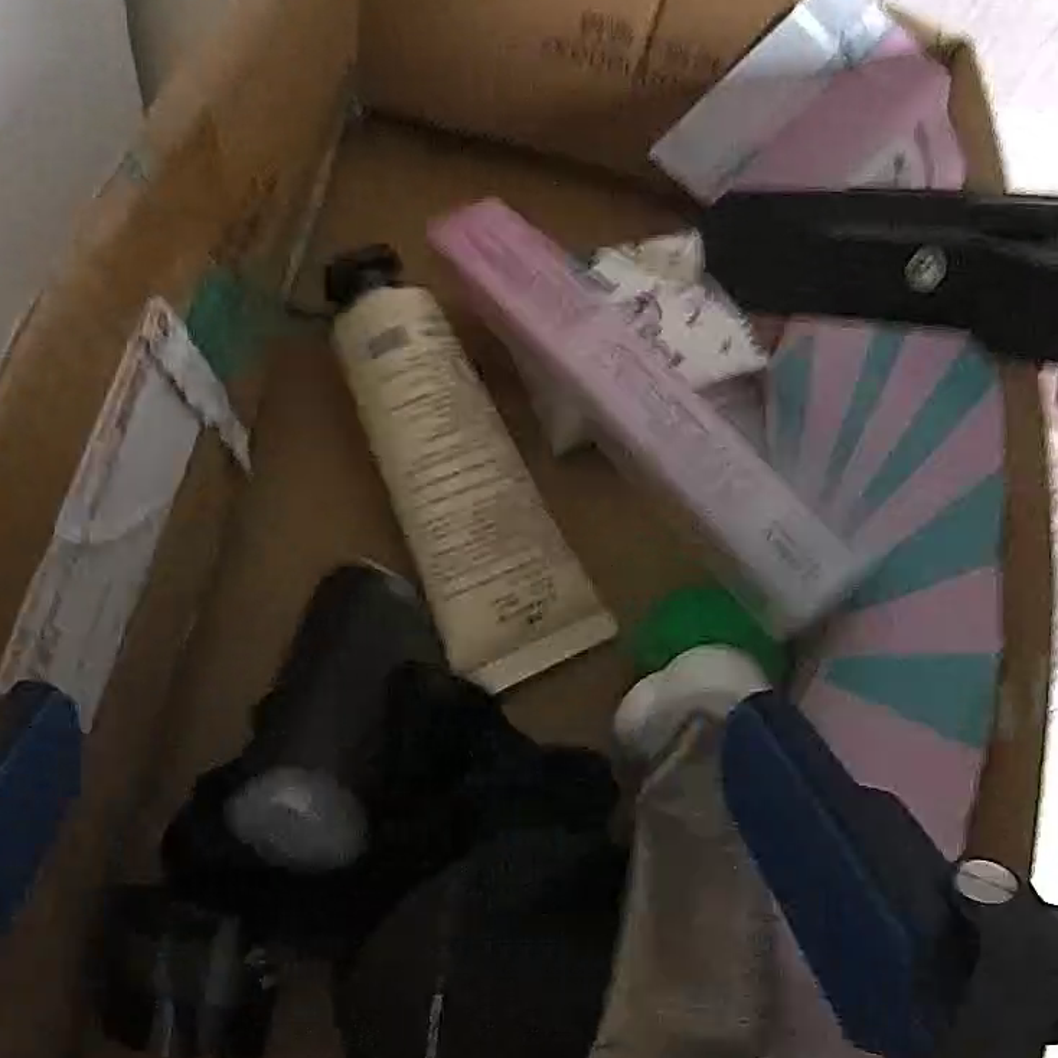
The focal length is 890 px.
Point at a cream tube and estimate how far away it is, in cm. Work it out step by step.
Location: (444, 466)
Opposite edges: (386, 496), (506, 430)
Size in pixels = √((506 - 386)² + (496 - 430)²) = 137 px
Physical size ≈ 3.3 cm
Distance from the camera = focal length × physical size / size in pixels = 890 × 3.3 / 137 = 21.4 cm
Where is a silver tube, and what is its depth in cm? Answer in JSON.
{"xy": [679, 872], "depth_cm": 15.1}
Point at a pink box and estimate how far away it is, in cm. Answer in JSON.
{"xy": [637, 397], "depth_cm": 20.1}
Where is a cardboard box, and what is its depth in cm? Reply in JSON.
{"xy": [176, 149], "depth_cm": 13.8}
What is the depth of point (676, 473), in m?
0.192
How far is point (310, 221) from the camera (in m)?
0.248
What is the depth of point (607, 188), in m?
0.273
